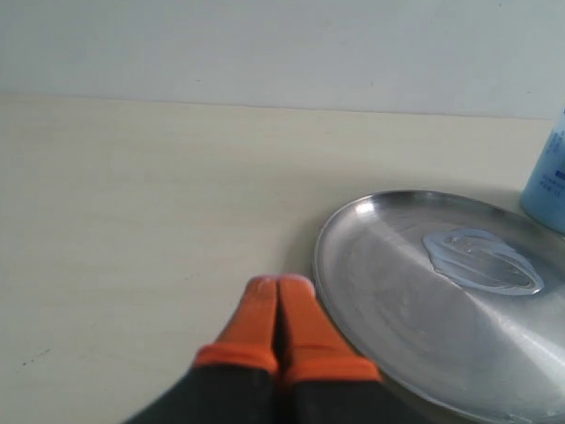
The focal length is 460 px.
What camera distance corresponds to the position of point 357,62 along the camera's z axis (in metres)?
0.643

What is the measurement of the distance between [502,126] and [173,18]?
1.643ft

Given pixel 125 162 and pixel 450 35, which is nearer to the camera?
pixel 125 162

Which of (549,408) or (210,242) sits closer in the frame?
(549,408)

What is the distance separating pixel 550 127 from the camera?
2.341 ft

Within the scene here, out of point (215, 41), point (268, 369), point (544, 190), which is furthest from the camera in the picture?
point (215, 41)

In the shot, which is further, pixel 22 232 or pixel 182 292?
pixel 22 232

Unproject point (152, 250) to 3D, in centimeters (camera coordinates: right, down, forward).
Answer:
(-11.1, 3.3, 39.5)

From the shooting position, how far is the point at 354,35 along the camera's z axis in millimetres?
620

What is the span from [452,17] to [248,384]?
2.174 ft

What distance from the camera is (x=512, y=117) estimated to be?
73.0cm

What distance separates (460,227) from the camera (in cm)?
46.8

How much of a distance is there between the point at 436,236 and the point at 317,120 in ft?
0.893

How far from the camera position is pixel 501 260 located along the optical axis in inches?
17.08

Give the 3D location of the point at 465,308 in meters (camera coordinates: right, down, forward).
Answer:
(0.147, 0.077, 0.378)

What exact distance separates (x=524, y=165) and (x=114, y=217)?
0.501 m

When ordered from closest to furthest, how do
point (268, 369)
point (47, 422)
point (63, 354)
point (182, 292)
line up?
1. point (268, 369)
2. point (47, 422)
3. point (63, 354)
4. point (182, 292)

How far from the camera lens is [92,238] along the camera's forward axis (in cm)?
40.1

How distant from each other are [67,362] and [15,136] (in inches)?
13.21

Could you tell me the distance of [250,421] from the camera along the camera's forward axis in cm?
6.2

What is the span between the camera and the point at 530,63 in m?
0.676

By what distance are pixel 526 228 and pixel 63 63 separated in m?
0.586

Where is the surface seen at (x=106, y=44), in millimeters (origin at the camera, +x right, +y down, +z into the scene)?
(-228, -218, 590)
